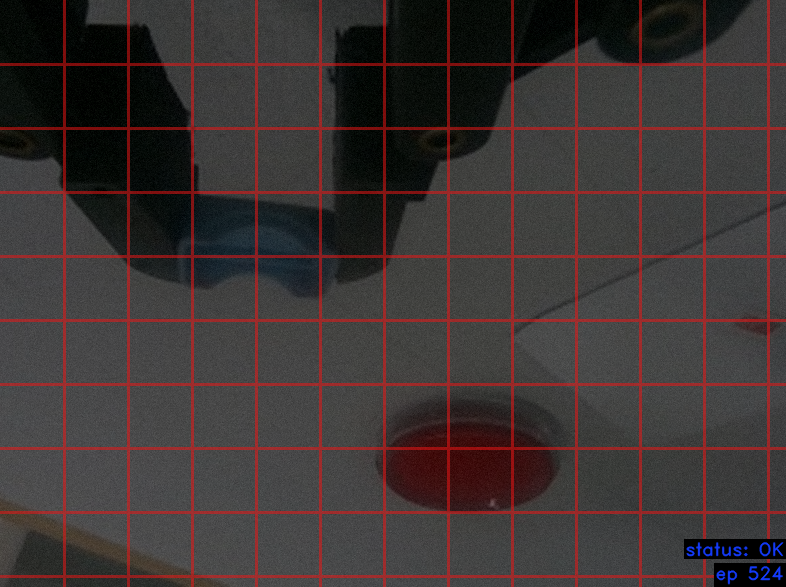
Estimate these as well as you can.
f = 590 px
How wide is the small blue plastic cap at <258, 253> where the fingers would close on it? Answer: About 0.4 inches
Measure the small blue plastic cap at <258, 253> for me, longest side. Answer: About 0.9 inches
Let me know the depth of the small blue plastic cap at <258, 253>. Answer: About 3.3 inches
